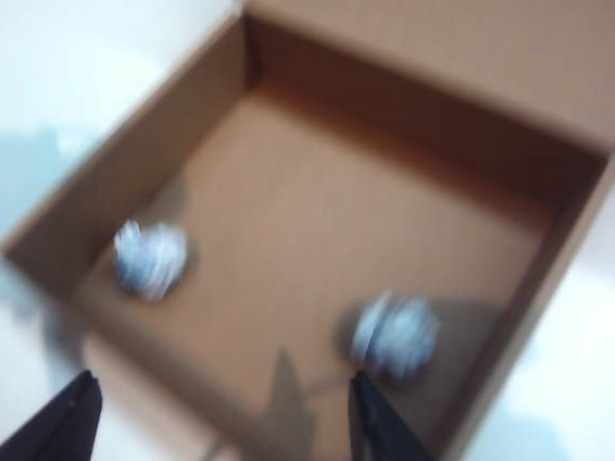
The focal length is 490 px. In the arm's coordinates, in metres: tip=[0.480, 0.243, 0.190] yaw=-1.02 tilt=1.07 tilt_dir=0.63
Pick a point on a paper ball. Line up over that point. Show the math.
Paper ball: at (150, 254)
Going straight down, the gripper lands at: (299, 442)
Offset right in the picture: about -0.075 m
Offset up in the picture: about 0.084 m
Picture right, in the arm's axes = (cos(yaw), sin(yaw)) = (cos(-1.02), sin(-1.02)) = (0.523, -0.852)
Picture up, in the arm's axes = (-sin(yaw), cos(yaw)) = (0.852, 0.523)
Move = offset right * picture right + offset up * picture up = -0.075 * (0.523, -0.852) + 0.084 * (0.852, 0.523) = (0.032, 0.108) m
Goal = tip + move = (0.480, 0.243) + (0.032, 0.108) = (0.512, 0.351) m
Length of the move = sqrt(0.032^2 + 0.108^2) = 0.113 m
Already lined up (within 0.02 m)? 0.113 >= 0.02, so no
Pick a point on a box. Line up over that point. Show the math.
Box: at (396, 124)
Going straight down, the gripper lands at: (299, 442)
Offset right in the picture: about 0.056 m
Offset up in the picture: about 0.159 m
Picture right, in the arm's axes = (cos(yaw), sin(yaw)) = (cos(-1.02), sin(-1.02)) = (0.523, -0.852)
Picture up, in the arm's axes = (-sin(yaw), cos(yaw)) = (0.852, 0.523)
Move = offset right * picture right + offset up * picture up = 0.056 * (0.523, -0.852) + 0.159 * (0.852, 0.523) = (0.165, 0.035) m
Goal = tip + move = (0.480, 0.243) + (0.165, 0.035) = (0.645, 0.278) m
Length of the move = sqrt(0.165^2 + 0.035^2) = 0.169 m
Already lined up (within 0.02 m)? 0.169 >= 0.02, so no
